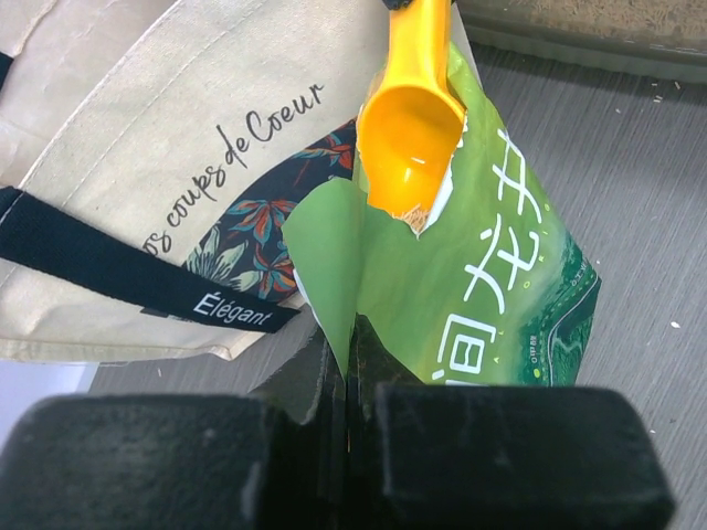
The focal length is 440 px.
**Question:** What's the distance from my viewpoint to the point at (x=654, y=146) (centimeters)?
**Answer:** 33.4 centimeters

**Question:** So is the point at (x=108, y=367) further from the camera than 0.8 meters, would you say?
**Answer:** no

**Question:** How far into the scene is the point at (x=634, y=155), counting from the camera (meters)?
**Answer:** 0.339 meters

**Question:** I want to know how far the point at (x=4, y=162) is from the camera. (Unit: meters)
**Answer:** 0.300 meters

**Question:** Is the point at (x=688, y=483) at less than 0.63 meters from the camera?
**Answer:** yes

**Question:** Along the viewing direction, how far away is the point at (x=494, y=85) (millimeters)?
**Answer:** 388 millimeters

